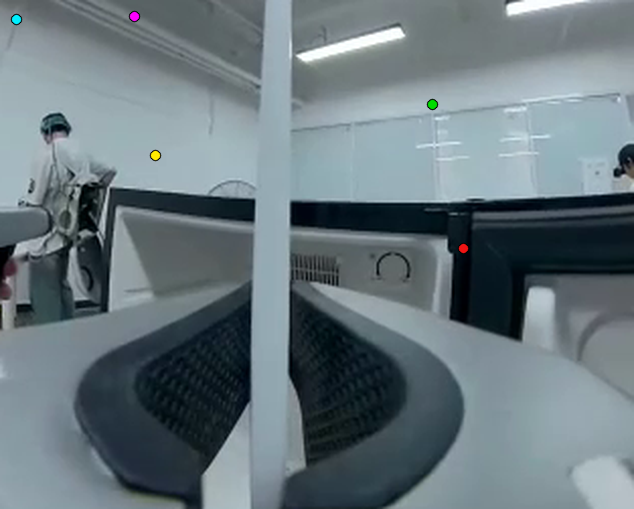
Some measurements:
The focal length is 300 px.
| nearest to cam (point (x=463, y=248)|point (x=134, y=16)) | Point (x=463, y=248) |
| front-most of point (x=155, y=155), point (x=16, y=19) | Point (x=16, y=19) |
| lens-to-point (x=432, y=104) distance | 3.73 metres |
